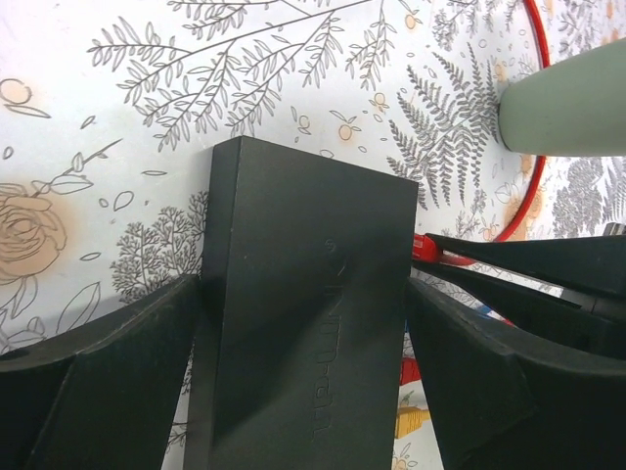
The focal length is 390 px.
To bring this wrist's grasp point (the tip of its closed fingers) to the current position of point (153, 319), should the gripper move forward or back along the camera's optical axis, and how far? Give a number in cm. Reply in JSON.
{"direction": "back", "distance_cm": 4.5}

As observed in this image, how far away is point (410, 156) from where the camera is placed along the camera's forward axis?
230mm

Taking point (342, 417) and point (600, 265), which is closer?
point (600, 265)

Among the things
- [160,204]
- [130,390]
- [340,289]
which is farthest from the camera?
[340,289]

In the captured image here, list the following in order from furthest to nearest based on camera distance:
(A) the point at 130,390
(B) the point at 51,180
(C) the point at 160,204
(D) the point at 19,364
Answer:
(C) the point at 160,204 > (B) the point at 51,180 > (A) the point at 130,390 > (D) the point at 19,364

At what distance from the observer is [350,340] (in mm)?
169

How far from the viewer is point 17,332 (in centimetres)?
11.8

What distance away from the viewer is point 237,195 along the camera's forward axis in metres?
0.134

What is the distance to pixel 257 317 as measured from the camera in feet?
0.461

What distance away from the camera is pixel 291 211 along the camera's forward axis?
0.484 feet

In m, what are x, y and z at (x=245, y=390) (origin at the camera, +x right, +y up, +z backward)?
(-0.022, -0.055, -0.139)

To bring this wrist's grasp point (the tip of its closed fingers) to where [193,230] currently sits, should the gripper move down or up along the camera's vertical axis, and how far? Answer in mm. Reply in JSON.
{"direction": "up", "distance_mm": 21}

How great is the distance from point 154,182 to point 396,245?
11.1cm

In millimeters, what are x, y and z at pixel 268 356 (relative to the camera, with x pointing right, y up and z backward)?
(-14, -44, -144)

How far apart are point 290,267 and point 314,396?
0.056 metres

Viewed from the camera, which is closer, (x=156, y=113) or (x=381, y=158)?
(x=156, y=113)

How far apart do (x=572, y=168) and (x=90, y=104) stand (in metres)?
0.435

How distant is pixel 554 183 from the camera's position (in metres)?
0.362

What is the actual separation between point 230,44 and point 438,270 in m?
0.152

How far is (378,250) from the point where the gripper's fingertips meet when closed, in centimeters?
4.6

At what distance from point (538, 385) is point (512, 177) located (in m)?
0.286

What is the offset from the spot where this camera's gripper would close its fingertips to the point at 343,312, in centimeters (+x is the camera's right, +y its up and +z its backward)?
(1.8, -1.4, -1.6)

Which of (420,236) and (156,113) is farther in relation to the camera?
(420,236)

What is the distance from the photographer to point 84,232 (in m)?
0.128

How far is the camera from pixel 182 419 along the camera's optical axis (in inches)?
6.01

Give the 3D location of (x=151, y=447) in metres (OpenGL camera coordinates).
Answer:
(-0.042, -0.058, -0.104)

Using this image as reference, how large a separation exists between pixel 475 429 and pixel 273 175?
0.330 ft
